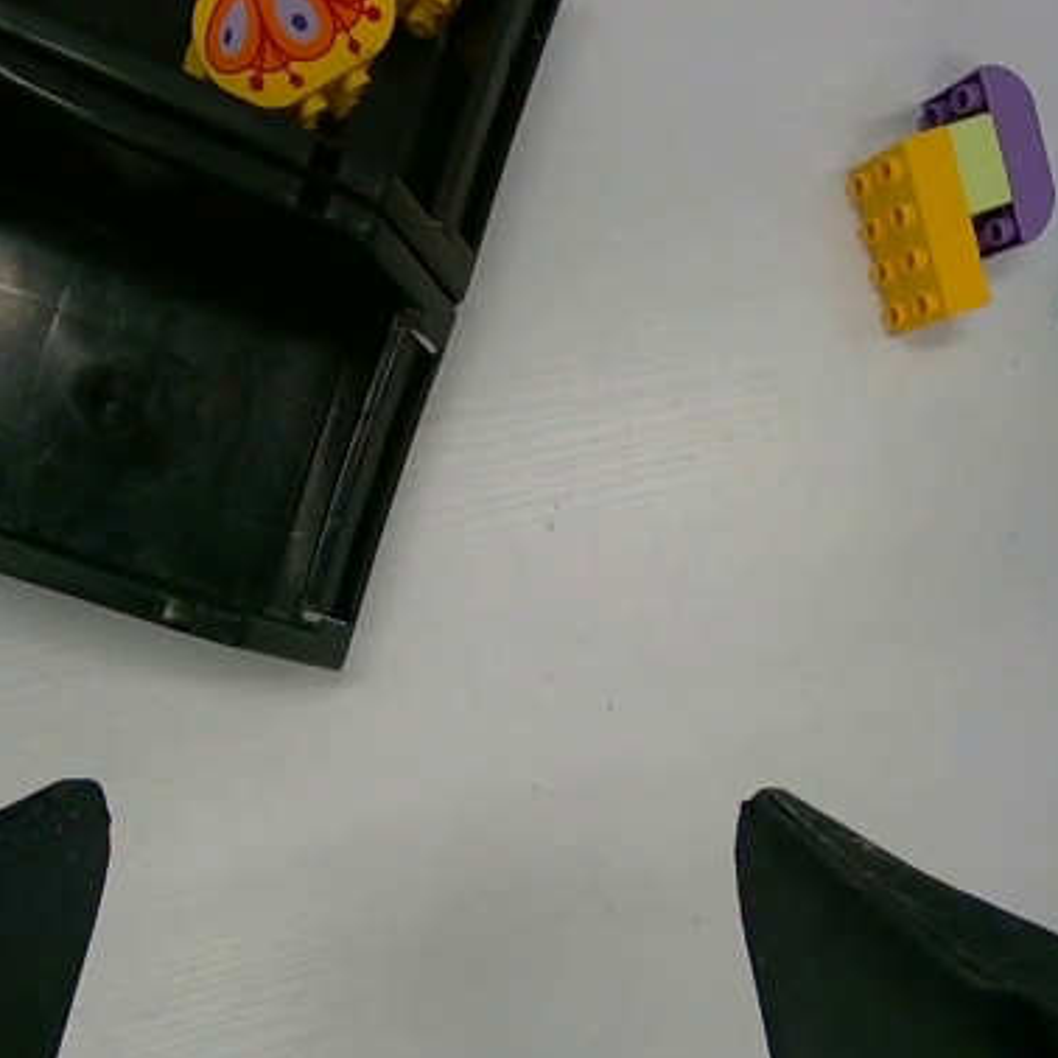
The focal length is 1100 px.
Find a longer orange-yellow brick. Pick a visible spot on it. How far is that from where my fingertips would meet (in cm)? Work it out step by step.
Where the fingertips would meet: at (412, 808), depth ≈ 14.9 cm
Longer orange-yellow brick: at (908, 191), depth ≈ 37.8 cm
Forward = object depth - fingertip depth = 37.8 - 14.9 = 22.9 cm
Right of the fingertips ≈ 16.4 cm
Down from the fingertips ≈ -18.8 cm
Distance = √(forward² + right² + down²) = √(22.9² + 16.4² + (-18.8)²) = 33.9 cm
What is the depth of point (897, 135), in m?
0.41
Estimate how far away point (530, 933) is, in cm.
39.5
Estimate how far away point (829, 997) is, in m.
0.11
